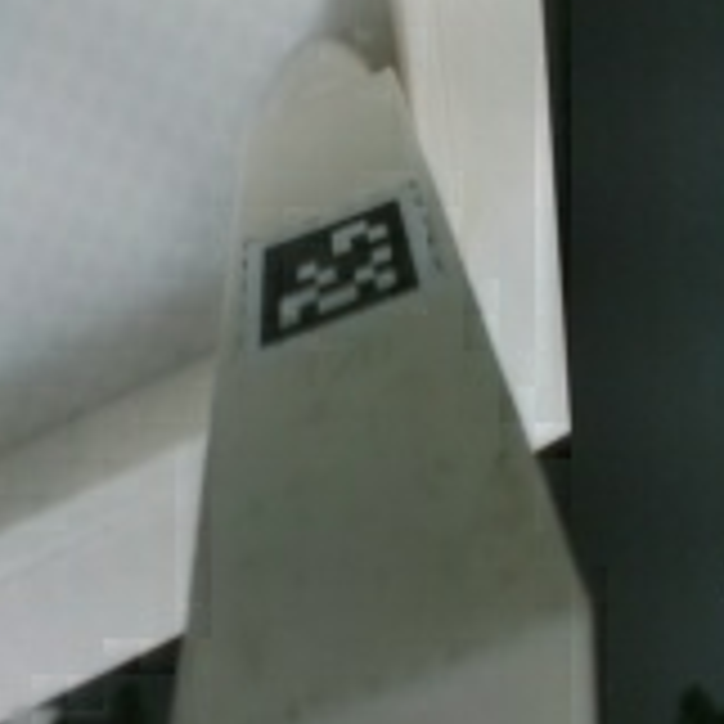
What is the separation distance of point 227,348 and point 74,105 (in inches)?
3.91

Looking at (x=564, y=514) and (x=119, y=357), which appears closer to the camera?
(x=119, y=357)

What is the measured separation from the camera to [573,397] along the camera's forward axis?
0.671 ft

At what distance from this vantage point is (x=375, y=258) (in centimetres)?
9.6

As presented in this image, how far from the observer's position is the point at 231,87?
0.17m

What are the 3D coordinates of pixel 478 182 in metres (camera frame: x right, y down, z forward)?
(0.026, -0.022, 0.156)

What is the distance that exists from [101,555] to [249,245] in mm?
79

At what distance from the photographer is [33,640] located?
16.9 cm

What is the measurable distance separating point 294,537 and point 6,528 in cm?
12.5

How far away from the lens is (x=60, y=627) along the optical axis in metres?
0.17

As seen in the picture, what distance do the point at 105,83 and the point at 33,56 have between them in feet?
0.05

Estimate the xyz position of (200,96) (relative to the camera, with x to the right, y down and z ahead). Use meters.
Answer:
(-0.039, -0.036, 0.172)

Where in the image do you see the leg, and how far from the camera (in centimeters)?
(357, 469), 6.8 centimeters

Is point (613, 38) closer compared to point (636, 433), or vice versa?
point (613, 38)

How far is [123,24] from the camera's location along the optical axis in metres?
0.17

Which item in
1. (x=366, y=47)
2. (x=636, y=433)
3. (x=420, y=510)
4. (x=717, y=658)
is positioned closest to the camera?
(x=420, y=510)

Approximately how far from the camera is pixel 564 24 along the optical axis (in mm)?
179

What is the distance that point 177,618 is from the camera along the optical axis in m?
0.17
